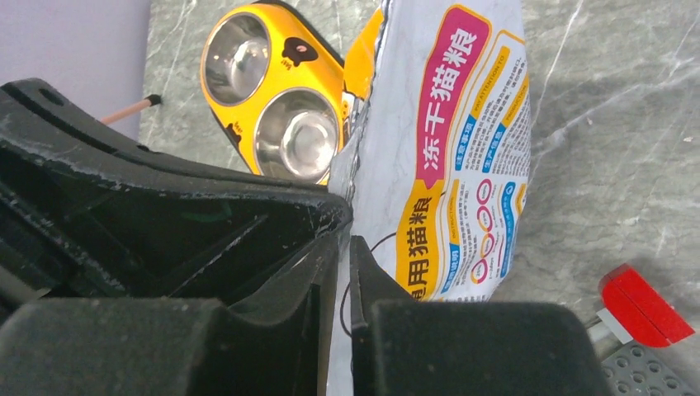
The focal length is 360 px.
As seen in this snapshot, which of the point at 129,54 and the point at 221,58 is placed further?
the point at 129,54

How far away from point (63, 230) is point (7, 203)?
14 millimetres

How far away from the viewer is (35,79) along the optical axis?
120 millimetres

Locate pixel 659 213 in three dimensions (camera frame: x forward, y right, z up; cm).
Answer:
(32.5, 27.9, -1.6)

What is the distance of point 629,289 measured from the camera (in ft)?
1.013

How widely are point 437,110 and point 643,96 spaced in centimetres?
27.9

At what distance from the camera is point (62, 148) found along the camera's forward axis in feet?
0.334

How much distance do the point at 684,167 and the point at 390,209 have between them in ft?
1.036

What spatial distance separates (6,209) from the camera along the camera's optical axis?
93 mm

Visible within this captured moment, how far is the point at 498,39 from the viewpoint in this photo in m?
0.192

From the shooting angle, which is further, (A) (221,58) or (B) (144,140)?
(B) (144,140)

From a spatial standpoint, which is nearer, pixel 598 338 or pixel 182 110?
pixel 598 338

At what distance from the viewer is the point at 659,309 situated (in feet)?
0.977

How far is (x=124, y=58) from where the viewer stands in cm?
70.9

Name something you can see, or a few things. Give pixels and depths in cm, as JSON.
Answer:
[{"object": "yellow double bowl", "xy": [318, 70], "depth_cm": 46.6}]

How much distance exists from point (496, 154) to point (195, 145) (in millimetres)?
551

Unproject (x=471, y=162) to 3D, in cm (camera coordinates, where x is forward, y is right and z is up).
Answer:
(21.6, 7.0, 2.0)

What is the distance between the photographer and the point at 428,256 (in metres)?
0.200
